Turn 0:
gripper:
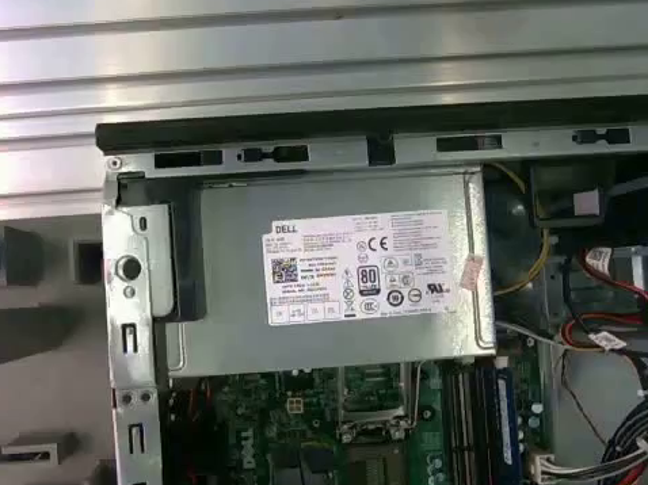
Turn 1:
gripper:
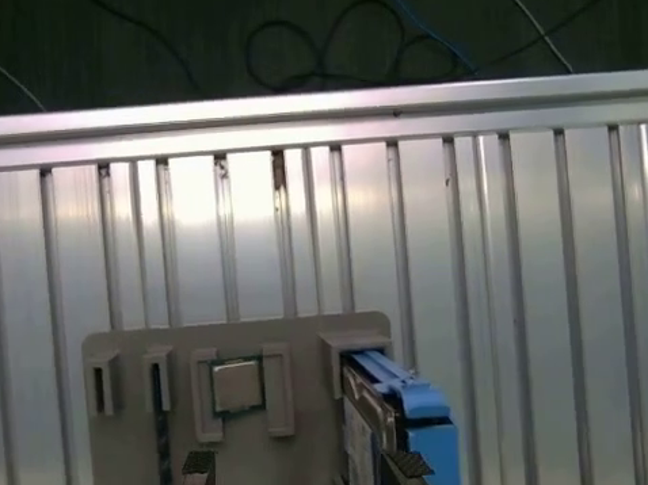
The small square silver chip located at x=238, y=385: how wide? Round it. Roughly 3 centimeters
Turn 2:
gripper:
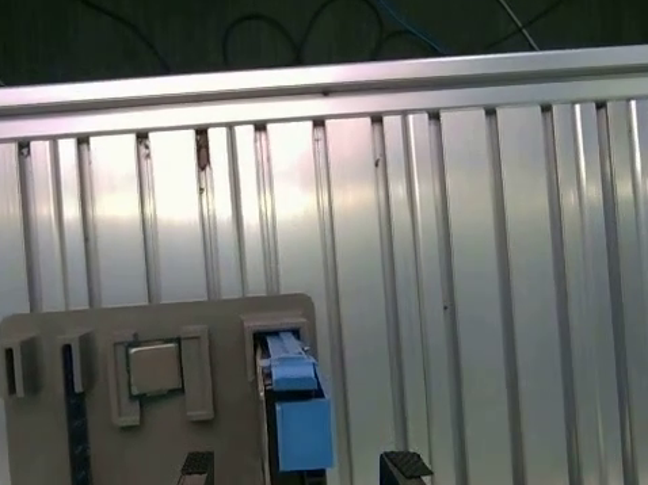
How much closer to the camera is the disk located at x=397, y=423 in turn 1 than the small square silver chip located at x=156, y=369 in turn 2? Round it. 13 centimeters
